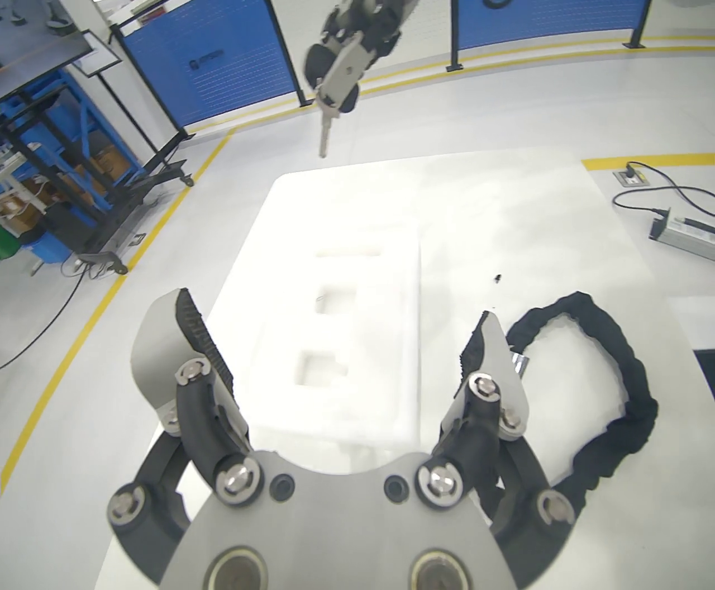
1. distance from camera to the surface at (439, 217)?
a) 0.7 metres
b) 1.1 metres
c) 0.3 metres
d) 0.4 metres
d
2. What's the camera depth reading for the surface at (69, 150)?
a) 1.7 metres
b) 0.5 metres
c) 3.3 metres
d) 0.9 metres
a
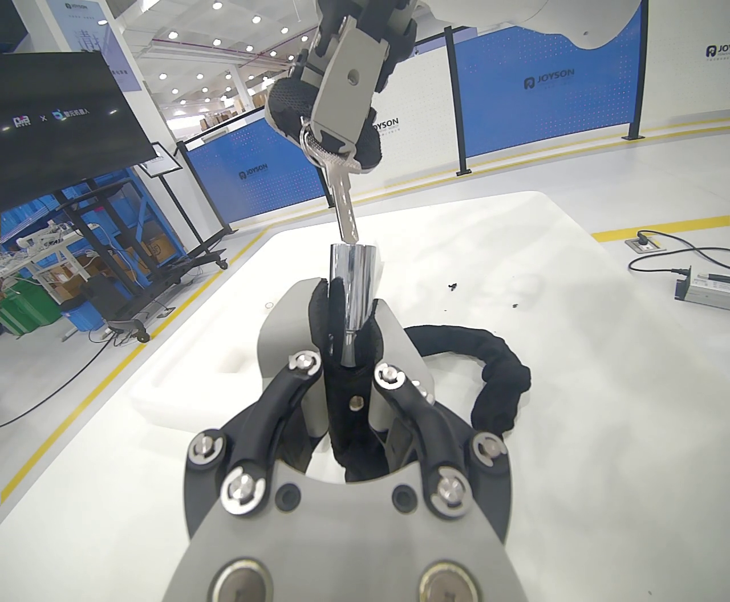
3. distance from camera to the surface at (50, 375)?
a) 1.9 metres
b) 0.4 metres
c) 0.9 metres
a
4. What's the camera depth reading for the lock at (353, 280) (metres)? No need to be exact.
0.1 metres.
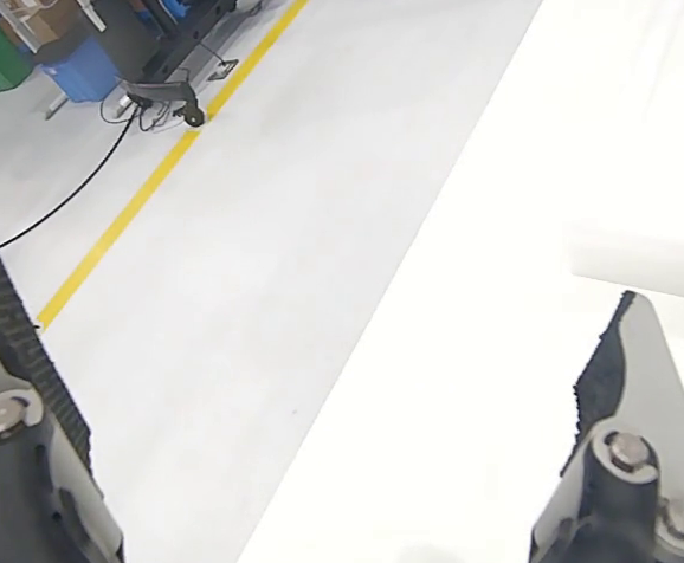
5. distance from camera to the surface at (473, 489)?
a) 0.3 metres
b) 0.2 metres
a
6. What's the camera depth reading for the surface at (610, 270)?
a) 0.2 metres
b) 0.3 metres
b
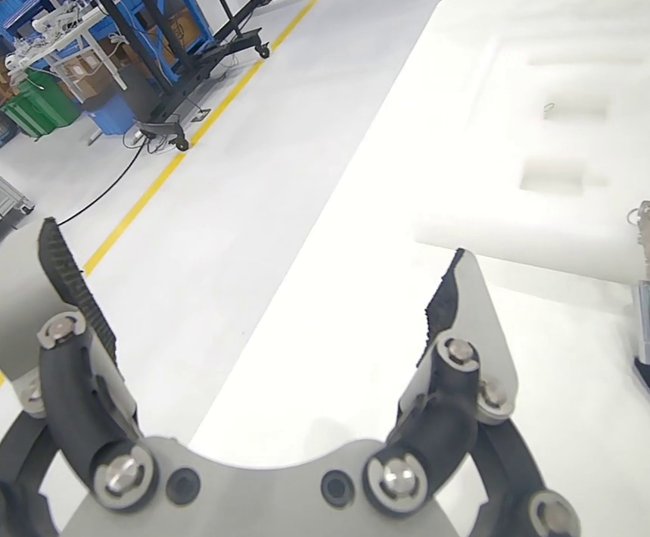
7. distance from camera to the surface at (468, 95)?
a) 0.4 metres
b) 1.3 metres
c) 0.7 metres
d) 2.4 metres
a
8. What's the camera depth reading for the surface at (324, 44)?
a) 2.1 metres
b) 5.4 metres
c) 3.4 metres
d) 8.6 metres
a
